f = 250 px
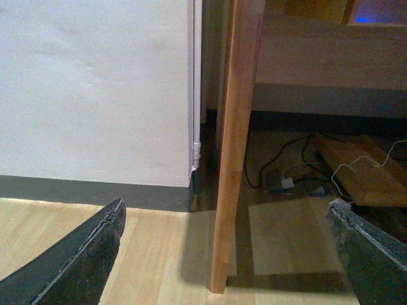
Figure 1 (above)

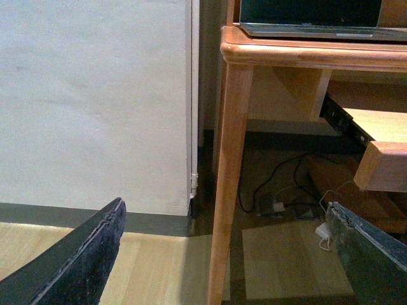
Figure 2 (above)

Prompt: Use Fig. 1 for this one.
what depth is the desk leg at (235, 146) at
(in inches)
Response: 16.8 inches

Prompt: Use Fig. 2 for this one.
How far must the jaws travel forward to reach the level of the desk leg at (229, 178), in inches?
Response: 11.8 inches

